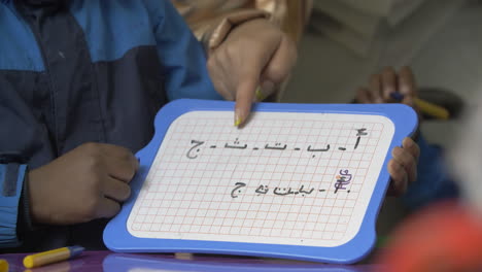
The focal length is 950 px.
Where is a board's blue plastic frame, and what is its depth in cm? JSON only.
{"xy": [271, 250], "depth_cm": 88.2}
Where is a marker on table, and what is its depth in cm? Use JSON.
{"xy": [52, 256], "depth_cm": 90.6}
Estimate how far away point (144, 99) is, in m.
1.157
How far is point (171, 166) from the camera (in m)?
1.011
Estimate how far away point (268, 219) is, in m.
0.914
